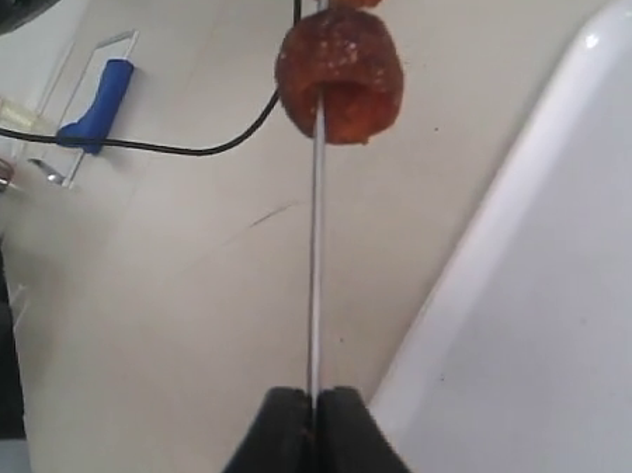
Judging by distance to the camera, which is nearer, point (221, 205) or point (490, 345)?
point (490, 345)

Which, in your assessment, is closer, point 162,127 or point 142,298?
point 142,298

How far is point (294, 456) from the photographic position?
92 mm

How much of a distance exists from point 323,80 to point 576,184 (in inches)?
7.46

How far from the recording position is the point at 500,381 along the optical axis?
26.8cm

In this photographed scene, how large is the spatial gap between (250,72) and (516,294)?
0.43m

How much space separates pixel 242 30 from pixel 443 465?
55.4cm

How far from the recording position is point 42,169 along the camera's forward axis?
138.2cm

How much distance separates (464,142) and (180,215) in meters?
0.37

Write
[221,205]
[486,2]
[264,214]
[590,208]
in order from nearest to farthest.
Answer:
[590,208], [486,2], [264,214], [221,205]

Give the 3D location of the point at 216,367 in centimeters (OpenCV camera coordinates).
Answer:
(-6.8, 9.0, 47.2)

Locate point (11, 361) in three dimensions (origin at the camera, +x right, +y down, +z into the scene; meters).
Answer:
(-0.493, 0.203, 1.122)

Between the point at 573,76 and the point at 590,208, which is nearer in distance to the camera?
the point at 590,208

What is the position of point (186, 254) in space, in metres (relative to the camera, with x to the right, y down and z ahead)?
(-0.113, 0.016, 0.601)

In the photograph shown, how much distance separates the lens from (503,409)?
0.26 meters

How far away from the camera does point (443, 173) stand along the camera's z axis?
0.35 meters

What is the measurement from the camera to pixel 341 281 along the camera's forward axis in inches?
15.22

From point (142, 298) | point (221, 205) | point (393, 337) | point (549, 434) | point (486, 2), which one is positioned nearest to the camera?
point (549, 434)

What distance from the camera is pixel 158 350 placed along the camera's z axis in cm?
56.8

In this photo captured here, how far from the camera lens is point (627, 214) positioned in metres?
0.25

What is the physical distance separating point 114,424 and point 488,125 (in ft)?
1.35

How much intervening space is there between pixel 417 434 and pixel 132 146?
0.67 meters

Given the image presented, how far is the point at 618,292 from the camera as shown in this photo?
243 mm
